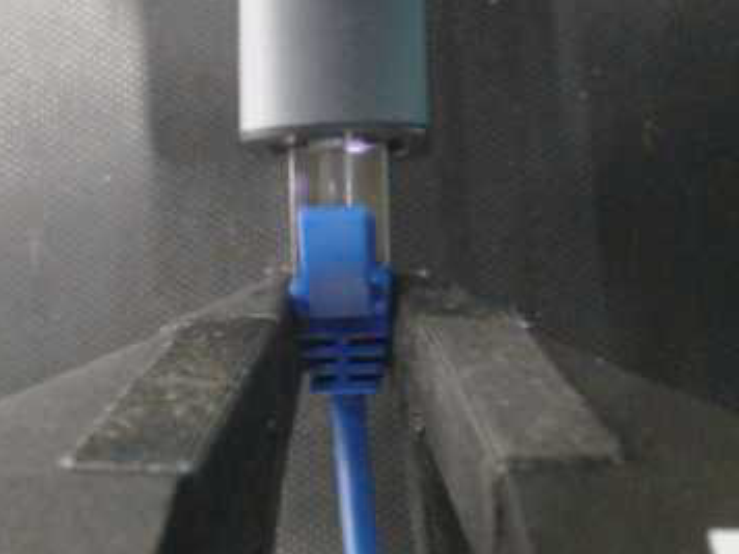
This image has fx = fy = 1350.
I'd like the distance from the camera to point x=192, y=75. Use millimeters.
204
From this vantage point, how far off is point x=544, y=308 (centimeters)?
19.4
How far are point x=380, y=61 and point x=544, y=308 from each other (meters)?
0.056
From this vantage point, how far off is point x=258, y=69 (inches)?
6.1
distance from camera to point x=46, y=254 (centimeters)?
20.2
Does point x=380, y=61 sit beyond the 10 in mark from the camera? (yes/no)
No
